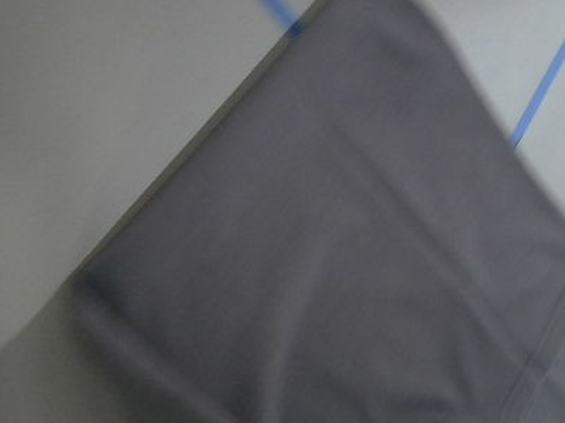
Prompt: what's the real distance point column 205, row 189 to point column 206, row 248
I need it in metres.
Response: 0.032

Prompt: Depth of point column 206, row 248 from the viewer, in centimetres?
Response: 35.7

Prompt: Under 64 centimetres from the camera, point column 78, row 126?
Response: yep

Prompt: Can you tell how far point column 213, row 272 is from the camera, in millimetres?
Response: 357

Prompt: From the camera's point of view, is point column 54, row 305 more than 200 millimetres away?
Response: yep

